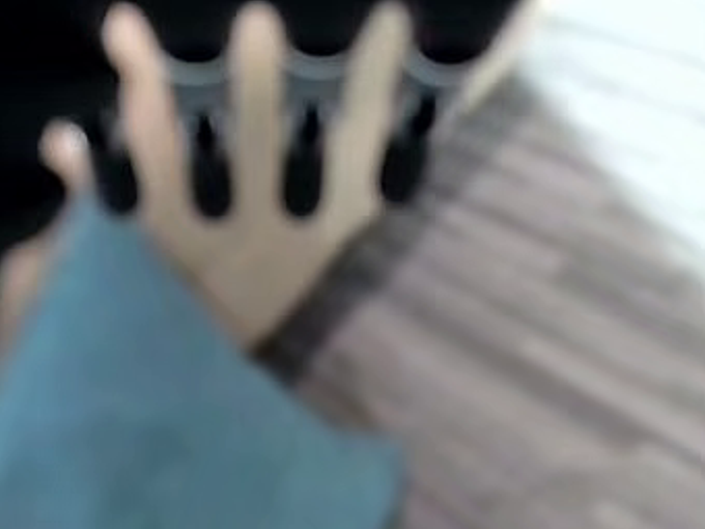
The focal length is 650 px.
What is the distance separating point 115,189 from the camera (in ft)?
0.447

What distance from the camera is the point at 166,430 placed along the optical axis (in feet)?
1.185

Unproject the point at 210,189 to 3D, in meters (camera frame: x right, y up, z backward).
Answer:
(-0.030, 0.016, -0.138)

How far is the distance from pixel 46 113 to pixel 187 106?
0.177 feet

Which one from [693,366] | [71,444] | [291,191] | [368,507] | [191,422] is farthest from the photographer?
[693,366]

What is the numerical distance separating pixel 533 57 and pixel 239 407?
628 millimetres

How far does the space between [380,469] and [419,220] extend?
0.309m

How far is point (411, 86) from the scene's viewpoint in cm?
11.4

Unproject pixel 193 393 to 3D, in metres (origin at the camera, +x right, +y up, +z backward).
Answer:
(-0.095, -0.078, -0.381)

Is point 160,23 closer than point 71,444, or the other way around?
point 160,23

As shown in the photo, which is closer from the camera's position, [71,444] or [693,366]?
[71,444]

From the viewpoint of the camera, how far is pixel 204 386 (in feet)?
1.280

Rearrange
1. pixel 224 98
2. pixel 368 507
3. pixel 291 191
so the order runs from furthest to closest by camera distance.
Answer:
pixel 368 507, pixel 291 191, pixel 224 98

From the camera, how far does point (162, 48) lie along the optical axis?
0.102 m

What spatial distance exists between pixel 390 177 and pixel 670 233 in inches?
25.53

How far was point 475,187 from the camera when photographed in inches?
30.52

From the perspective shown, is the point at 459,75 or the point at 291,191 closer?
the point at 459,75

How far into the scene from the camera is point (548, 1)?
87.8 centimetres

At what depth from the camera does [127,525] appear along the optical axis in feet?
1.110

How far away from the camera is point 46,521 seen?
311mm

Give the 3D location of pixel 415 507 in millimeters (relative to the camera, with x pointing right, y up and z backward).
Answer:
(58, -224, -601)

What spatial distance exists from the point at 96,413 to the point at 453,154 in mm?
573

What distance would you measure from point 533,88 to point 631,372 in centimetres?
36.4
